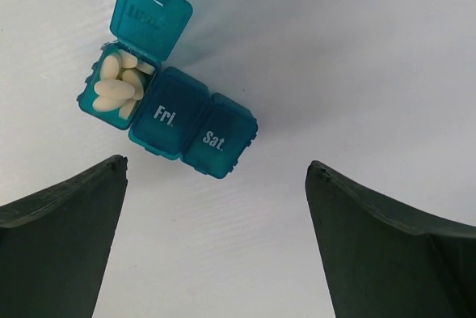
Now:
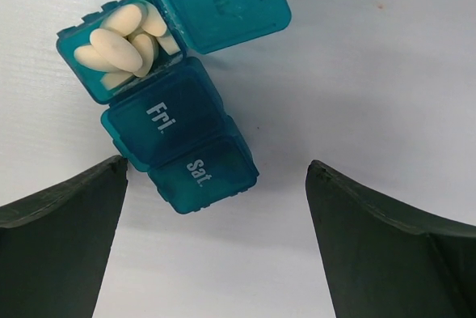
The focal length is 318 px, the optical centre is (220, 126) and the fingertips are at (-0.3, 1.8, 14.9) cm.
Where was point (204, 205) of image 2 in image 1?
[234, 163]
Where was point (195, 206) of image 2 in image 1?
[228, 167]
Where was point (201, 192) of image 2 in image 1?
[225, 154]
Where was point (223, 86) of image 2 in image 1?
[201, 75]
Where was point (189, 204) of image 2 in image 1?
[223, 168]
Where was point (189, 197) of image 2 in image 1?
[220, 163]
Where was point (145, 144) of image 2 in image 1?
[167, 140]
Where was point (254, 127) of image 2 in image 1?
[240, 90]
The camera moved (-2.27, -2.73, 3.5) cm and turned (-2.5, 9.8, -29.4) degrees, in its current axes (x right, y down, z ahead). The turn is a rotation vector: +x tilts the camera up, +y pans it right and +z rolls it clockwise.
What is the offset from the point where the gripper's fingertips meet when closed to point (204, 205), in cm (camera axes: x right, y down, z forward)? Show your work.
In image 1: (234, 163)
Lens distortion: small
With the camera's turn undone = (234, 163) rotated by (2.5, -9.8, 29.4) degrees = (165, 138)
Shift in y = 138 - 205 = -67 px
Pixels from centre = 138 - 126 = 12 px
Depth = (focal length · move down - pixels from centre · move ahead) / shift = (318 · (-2.73) - 12 · 3.5) / (-67) = (-868.14 - 42) / (-67) = -910.14 / (-67) = 13.6 cm
Right of the camera = (x - centre x) · depth / focal length = (204 - 220) · 13.6 / 318 = -0.7 cm
Down from the camera = (y - centre y) · depth / focal length = (205 - 126) · 13.6 / 318 = 3.4 cm
From the fingertips = (right, down, depth) - fingertips = (-0.7, 3.4, 13.6) - (-0.3, 1.8, 14.9) = (-0.4, 1.6, -1.3) cm
Would closing now pinch that exact spot? yes
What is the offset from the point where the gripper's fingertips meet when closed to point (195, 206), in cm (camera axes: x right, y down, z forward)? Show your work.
In image 1: (228, 167)
Lens distortion: small
With the camera's turn undone = (228, 167) rotated by (2.5, -9.8, 29.4) degrees = (158, 139)
Shift in y = 139 - 206 = -67 px
Pixels from centre = 139 - 126 = 13 px
Depth = (focal length · move down - pixels from centre · move ahead) / shift = (318 · (-2.73) - 13 · 3.5) / (-67) = (-868.14 - 45.5) / (-67) = -913.64 / (-67) = 13.6 cm
Right of the camera = (x - centre x) · depth / focal length = (195 - 220) · 13.6 / 318 = -1.1 cm
Down from the camera = (y - centre y) · depth / focal length = (206 - 126) · 13.6 / 318 = 3.4 cm
From the fingertips = (right, down, depth) - fingertips = (-1.1, 3.4, 13.6) - (-0.3, 1.8, 14.9) = (-0.8, 1.6, -1.3) cm
Would closing now pinch that exact spot? yes
